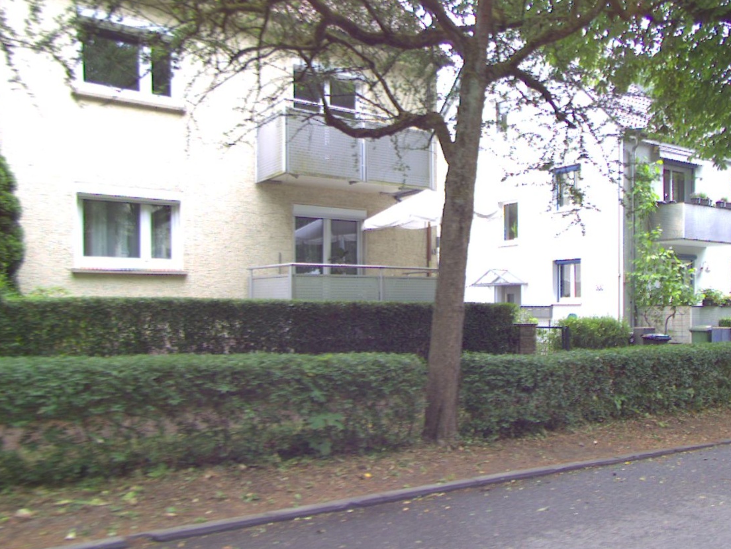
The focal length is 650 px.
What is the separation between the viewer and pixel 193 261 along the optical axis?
1235 centimetres

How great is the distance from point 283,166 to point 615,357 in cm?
661

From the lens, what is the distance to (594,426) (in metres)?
7.73

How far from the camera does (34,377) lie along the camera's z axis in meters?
4.67

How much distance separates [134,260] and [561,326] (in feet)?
28.3

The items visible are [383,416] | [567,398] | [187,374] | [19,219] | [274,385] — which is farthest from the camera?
[19,219]

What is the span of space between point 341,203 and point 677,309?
1056 centimetres

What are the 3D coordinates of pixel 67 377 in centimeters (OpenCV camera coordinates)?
(-219, 73, 481)

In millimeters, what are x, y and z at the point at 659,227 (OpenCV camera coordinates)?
(8917, -1354, 19626)

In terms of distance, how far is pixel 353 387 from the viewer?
615cm

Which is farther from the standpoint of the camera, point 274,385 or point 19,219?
point 19,219

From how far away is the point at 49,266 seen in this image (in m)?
11.0

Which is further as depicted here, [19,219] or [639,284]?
[639,284]

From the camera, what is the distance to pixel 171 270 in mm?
12097

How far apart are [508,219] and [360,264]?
12.4 meters

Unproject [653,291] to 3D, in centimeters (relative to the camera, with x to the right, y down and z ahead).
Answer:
(849, 47, 1904)

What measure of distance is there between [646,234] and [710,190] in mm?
4453

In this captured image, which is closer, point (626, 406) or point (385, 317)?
point (626, 406)

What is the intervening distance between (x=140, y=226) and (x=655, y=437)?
9128 mm

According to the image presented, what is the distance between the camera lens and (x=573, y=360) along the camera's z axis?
794 centimetres

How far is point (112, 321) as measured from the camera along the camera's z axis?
338 inches

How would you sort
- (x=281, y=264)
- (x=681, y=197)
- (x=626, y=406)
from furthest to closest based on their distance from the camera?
(x=681, y=197) > (x=281, y=264) > (x=626, y=406)

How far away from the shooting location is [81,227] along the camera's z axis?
1170 centimetres
